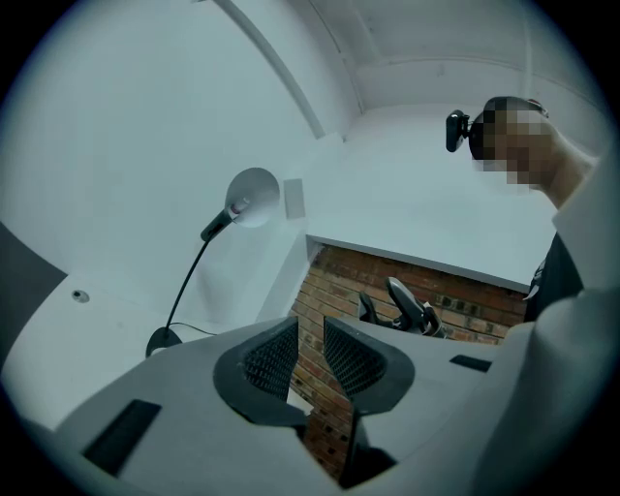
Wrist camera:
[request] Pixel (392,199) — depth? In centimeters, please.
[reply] ~60.2 cm.
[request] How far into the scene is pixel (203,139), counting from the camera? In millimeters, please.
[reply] ~414 mm.
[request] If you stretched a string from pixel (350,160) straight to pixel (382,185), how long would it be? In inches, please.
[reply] ~14.1 in.
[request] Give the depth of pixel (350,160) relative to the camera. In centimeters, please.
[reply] ~87.7 cm.
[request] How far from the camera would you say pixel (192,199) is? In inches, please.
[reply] ~17.8 in.
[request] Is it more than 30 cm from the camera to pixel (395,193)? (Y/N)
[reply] Y.
